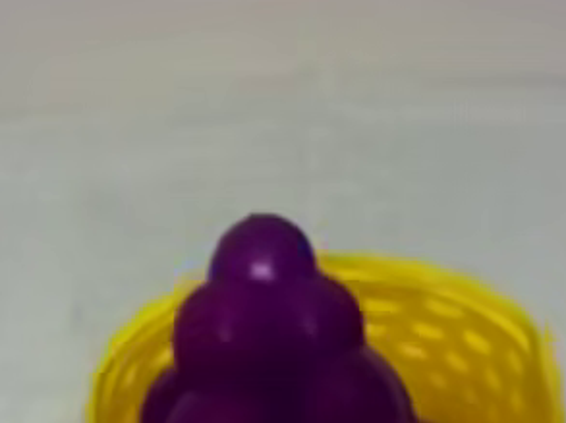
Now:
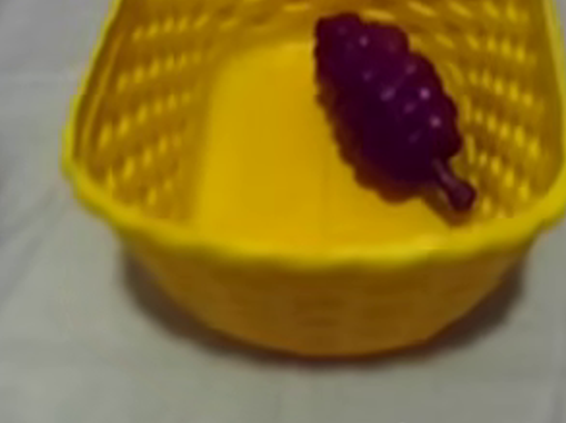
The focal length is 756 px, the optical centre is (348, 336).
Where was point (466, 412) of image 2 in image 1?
out of view
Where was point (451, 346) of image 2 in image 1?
out of view
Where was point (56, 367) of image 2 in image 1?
out of view
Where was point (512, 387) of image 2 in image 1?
out of view
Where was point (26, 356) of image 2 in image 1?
out of view
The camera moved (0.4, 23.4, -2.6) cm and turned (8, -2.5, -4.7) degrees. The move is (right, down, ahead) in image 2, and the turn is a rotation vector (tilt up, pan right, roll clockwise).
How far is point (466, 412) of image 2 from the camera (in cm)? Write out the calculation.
Same point in image 1: out of view, so can't triangulate
Depth ≈ 31.1 cm
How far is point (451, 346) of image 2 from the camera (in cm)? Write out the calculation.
Same point in image 1: out of view, so can't triangulate
Depth ≈ 32.4 cm
